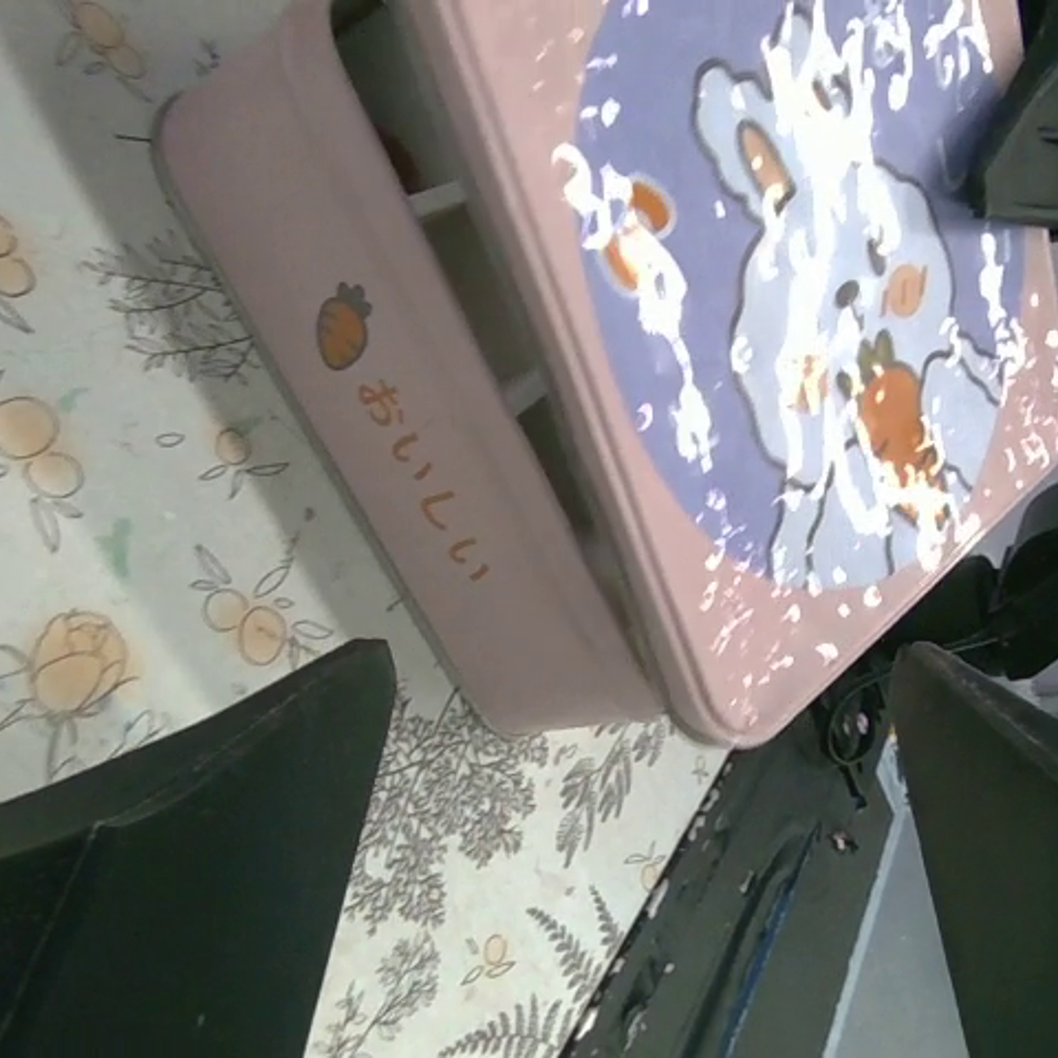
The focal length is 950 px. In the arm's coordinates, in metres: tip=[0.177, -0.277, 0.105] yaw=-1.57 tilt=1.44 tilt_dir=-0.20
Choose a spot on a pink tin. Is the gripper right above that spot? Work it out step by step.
Pink tin: pixel (668, 351)
Where the gripper would land: (262, 740)
Error right in the picture ≈ 0.014 m
Error up in the picture ≈ 0.070 m
Picture right, in the arm's axes = (cos(yaw), sin(yaw)) = (cos(-1.57), sin(-1.57)) = (0.001, -1.000)
Picture up, in the arm's axes = (-sin(yaw), cos(yaw)) = (1.000, 0.001)
Move = error right × picture right + error up × picture up = 0.014 × (0.001, -1.000) + 0.070 × (1.000, 0.001) = (0.070, -0.014) m
Target = tip + move = (0.177, -0.277) + (0.070, -0.014) = (0.247, -0.291) m
Length of the move = √(0.070² + (-0.014)²) = 0.071 m
Lined up (within 0.02 m)? 0.071 ≥ 0.02, so no
